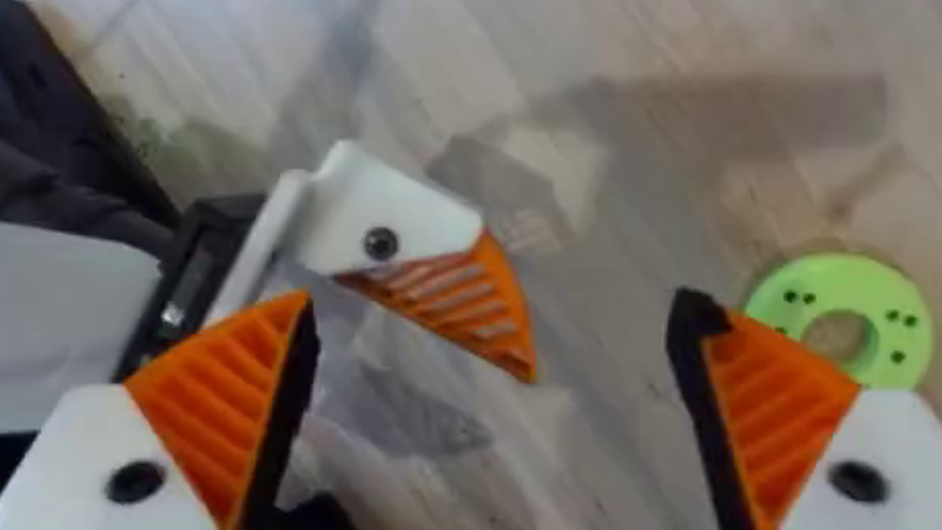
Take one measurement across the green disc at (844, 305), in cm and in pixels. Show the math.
Physical span ≈ 8.4 cm
Endpoints: (782, 267), (931, 359)
Span in the image = √((931 - 782)² + (359 - 267)²) = 175 px
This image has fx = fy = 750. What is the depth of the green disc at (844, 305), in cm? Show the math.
Depth = focal length × physical span / span in the image = 750 × 8.4 / 175 = 36.0 cm
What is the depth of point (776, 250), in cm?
38.3
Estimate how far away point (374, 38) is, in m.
0.388
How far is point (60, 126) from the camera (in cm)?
41.5
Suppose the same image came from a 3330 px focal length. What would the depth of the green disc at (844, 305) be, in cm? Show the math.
Depth = focal length × physical span / span in the image = 3330 × 8.4 / 175 = 159.8 cm
